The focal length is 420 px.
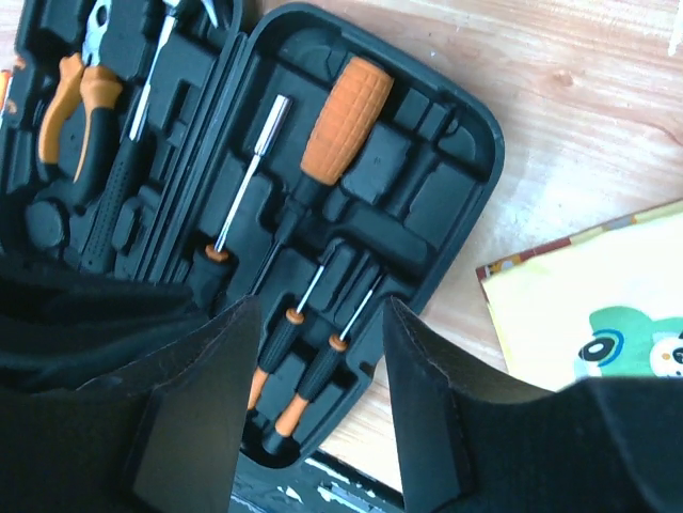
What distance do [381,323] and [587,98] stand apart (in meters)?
0.15

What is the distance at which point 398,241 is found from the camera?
229 mm

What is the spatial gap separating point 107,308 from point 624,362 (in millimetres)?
256

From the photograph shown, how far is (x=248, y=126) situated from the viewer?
0.24m

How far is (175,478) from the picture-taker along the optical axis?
0.235 feet

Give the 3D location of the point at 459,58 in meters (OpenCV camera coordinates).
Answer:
(0.061, -0.099, 0.209)

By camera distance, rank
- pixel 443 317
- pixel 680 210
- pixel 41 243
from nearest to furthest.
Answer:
pixel 680 210
pixel 443 317
pixel 41 243

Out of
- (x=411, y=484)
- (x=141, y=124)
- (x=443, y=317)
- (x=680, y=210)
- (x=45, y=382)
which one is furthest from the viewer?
(x=141, y=124)

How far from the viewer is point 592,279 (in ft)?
0.65

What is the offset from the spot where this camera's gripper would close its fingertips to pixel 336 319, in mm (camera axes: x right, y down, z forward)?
(5, 17, 86)

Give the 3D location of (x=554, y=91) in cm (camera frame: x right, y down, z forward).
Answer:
(10.4, -7.8, 19.8)

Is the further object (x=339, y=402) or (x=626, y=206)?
(x=339, y=402)

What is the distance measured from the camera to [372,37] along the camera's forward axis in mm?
192

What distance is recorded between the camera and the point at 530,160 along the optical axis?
0.681ft

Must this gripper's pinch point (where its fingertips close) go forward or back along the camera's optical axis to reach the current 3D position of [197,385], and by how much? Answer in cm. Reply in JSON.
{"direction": "back", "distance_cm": 6.8}

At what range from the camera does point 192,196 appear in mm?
243

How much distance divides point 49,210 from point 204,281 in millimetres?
149

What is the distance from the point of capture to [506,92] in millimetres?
205

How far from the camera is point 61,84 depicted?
267 mm

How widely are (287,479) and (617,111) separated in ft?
1.01

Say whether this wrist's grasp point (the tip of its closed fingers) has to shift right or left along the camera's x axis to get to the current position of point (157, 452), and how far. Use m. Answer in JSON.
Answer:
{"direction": "left", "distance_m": 0.021}

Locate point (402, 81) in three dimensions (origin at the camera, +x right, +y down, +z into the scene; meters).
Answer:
(0.033, -0.087, 0.210)

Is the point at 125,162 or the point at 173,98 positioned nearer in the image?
the point at 173,98

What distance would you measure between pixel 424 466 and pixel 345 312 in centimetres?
15.5

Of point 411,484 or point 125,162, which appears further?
point 125,162

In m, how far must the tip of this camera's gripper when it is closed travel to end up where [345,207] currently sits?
0.09
